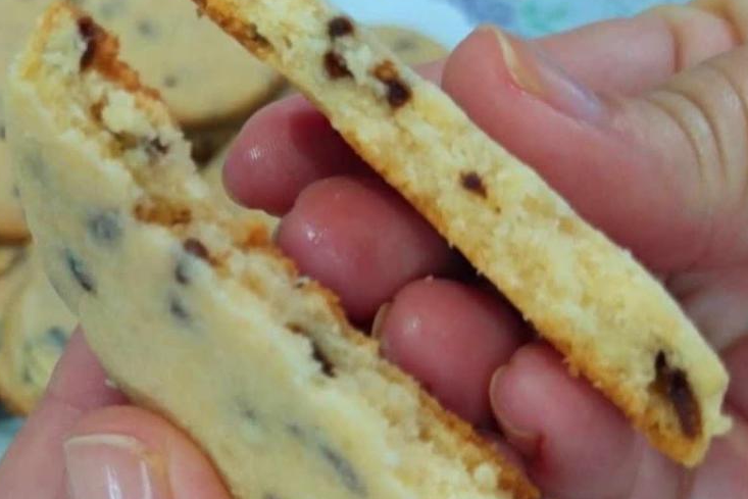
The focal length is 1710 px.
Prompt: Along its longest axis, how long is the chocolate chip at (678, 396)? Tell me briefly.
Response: Maybe 1.0 centimetres.

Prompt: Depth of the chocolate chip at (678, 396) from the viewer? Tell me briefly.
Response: Estimated at 18.9 centimetres.

